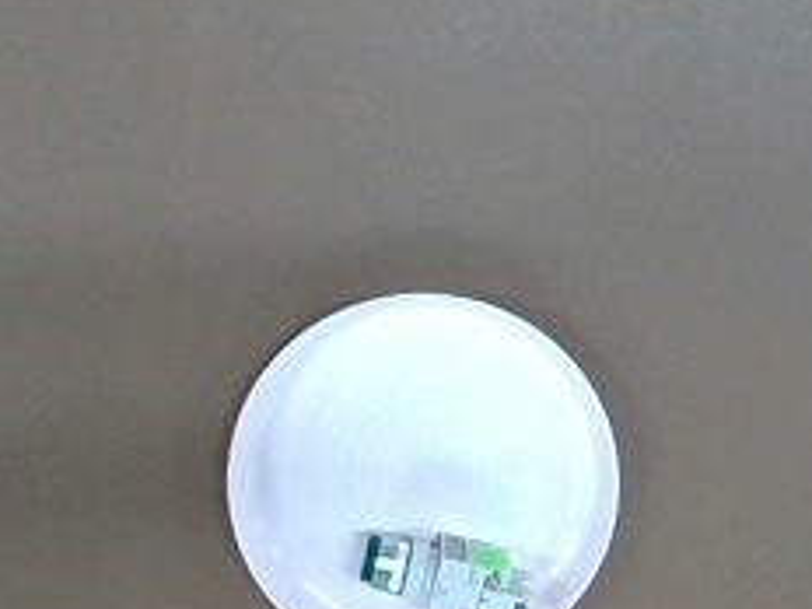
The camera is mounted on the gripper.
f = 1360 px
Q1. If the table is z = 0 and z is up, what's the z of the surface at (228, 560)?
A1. Its height is 0.0 cm.

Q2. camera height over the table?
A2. The camera is at 63.6 cm.

